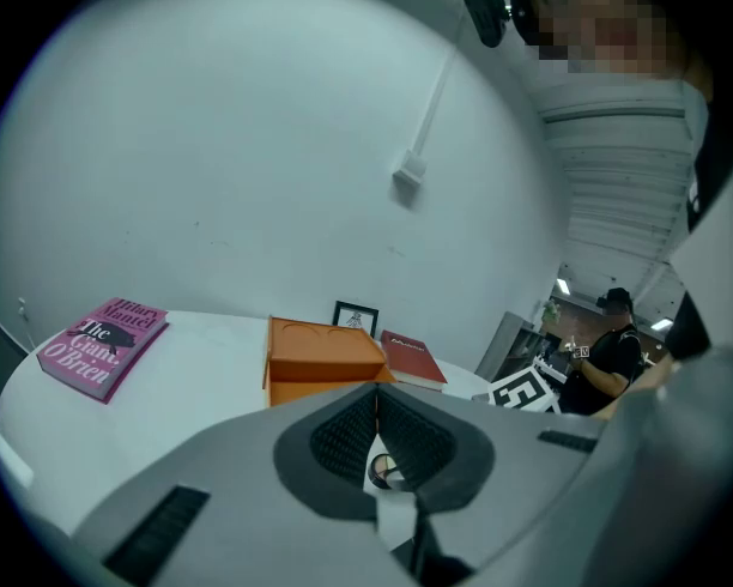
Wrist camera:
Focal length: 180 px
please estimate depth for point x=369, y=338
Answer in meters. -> 0.448 m
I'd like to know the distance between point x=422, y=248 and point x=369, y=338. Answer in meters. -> 0.381 m
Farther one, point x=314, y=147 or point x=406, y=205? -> point x=406, y=205
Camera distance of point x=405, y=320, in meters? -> 0.694 m
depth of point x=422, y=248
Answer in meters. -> 0.625 m
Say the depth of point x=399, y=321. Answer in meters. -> 0.684 m
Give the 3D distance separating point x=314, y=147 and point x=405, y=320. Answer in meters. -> 0.651 m
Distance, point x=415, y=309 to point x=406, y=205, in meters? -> 0.386 m
